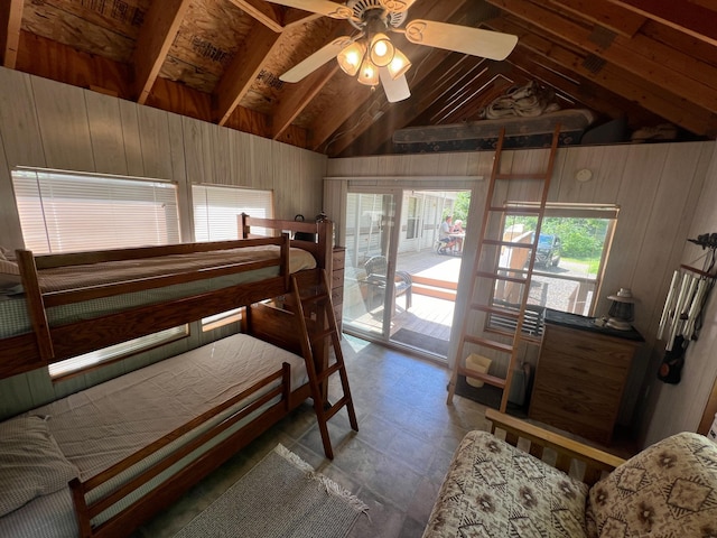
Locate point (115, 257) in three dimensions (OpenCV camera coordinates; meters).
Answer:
(-1.00, -0.05, 1.15)

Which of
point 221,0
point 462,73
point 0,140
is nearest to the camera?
point 0,140

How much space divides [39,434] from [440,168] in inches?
141

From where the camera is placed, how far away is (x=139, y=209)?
7.18 feet

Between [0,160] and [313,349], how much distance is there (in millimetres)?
2220

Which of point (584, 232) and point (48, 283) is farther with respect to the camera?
point (584, 232)

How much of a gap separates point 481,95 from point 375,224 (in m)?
1.83

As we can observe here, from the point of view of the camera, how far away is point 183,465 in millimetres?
1608

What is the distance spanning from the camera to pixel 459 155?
2.88m

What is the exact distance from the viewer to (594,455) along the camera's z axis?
1.44m

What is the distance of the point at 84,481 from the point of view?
1300mm

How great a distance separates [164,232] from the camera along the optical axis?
7.73 feet

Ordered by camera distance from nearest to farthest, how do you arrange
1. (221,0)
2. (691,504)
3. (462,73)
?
(691,504) → (221,0) → (462,73)

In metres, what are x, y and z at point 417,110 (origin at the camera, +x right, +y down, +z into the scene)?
(0.66, -1.78, 3.14)

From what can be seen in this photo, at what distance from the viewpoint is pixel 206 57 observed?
2211mm

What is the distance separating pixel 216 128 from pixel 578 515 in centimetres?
355

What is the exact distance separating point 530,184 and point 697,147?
1.03 meters

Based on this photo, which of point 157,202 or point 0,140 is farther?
point 157,202

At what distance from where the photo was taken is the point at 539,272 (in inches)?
107

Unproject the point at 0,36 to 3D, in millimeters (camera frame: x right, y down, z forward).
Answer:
(-1880, -1221, 1471)

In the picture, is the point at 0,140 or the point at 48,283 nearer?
the point at 48,283

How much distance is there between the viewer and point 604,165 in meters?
2.31

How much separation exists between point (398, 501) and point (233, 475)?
1083 millimetres
